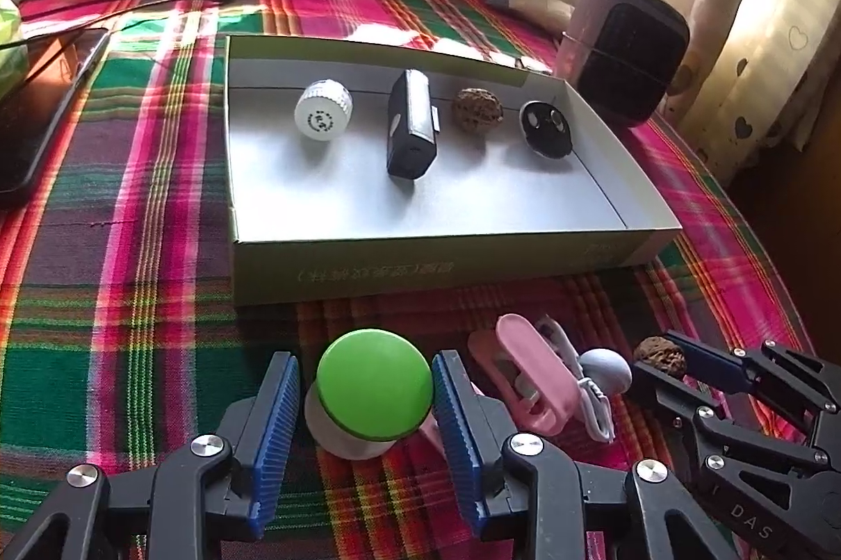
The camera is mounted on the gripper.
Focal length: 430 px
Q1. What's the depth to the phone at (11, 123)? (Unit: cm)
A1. 16.3

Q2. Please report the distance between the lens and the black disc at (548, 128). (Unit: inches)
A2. 10.1

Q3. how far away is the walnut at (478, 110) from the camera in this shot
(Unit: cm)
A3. 23.8

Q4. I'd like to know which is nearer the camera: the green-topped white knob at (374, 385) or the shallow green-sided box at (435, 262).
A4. green-topped white knob

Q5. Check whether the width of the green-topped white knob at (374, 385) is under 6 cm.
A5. yes

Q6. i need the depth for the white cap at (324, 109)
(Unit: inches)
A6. 7.8

